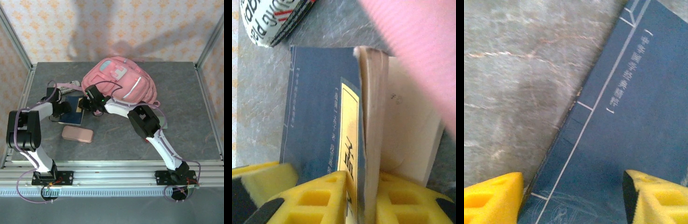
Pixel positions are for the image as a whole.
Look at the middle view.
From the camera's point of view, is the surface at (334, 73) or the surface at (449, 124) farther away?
The surface at (334, 73)
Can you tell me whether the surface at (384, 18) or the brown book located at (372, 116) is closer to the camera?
The brown book located at (372, 116)
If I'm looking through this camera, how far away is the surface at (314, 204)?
7.3 centimeters
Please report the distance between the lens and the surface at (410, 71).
7.8 centimeters
